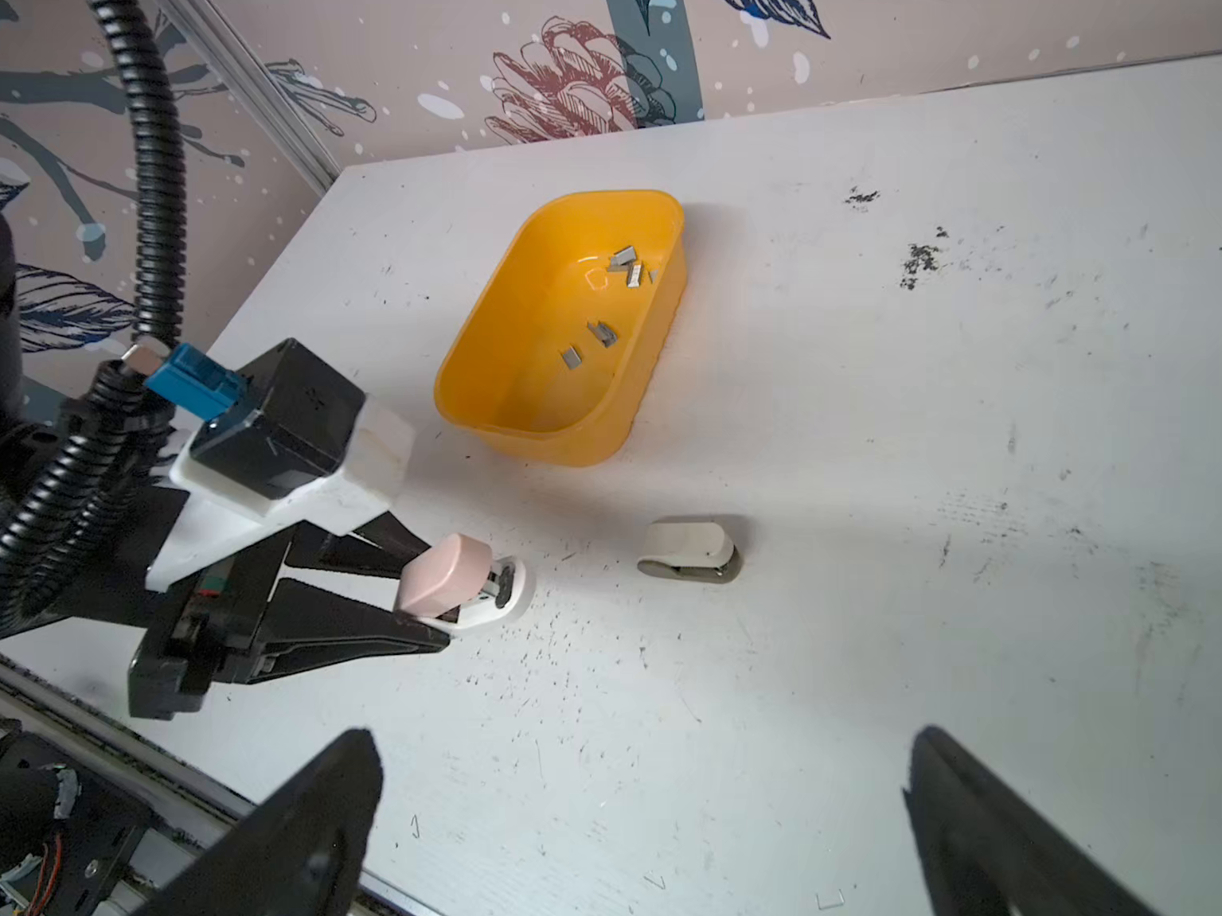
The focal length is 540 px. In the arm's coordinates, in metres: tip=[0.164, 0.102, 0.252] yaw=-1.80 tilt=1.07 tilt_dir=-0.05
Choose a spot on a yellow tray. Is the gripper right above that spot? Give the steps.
Yellow tray: pixel (547, 411)
Where the gripper would land: (779, 797)
Error right in the picture ≈ -0.159 m
Error up in the picture ≈ 0.271 m
Picture right, in the arm's axes = (cos(yaw), sin(yaw)) = (cos(-1.80), sin(-1.80)) = (-0.227, -0.974)
Picture up, in the arm's axes = (-sin(yaw), cos(yaw)) = (0.974, -0.227)
Move = error right × picture right + error up × picture up = -0.159 × (-0.227, -0.974) + 0.271 × (0.974, -0.227) = (0.300, 0.093) m
Target = tip + move = (0.164, 0.102) + (0.300, 0.093) = (0.464, 0.195) m
Length of the move = √(0.300² + 0.093²) = 0.314 m
Lined up (within 0.02 m)? 0.314 ≥ 0.02, so no
